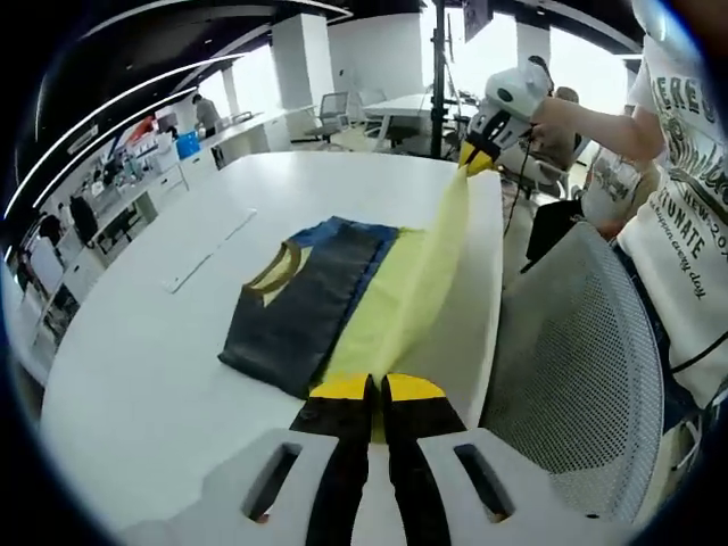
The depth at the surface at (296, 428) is 6.5 centimeters.
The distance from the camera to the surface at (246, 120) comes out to 336.4 centimeters.
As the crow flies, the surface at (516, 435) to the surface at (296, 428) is 22.8 centimeters.
